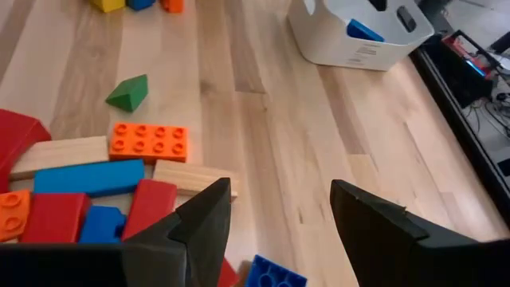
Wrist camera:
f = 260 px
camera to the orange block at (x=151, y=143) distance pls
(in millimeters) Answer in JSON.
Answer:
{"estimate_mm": 228}
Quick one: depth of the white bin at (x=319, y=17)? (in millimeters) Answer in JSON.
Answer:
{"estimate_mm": 335}
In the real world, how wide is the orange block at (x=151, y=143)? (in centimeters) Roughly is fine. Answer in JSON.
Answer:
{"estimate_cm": 3}
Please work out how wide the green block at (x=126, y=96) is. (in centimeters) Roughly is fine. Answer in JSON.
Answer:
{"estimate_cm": 3}
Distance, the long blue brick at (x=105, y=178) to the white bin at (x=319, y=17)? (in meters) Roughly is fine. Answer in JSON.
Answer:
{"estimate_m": 0.31}
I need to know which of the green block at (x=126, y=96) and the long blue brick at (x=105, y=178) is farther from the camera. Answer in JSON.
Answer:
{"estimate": "green block"}
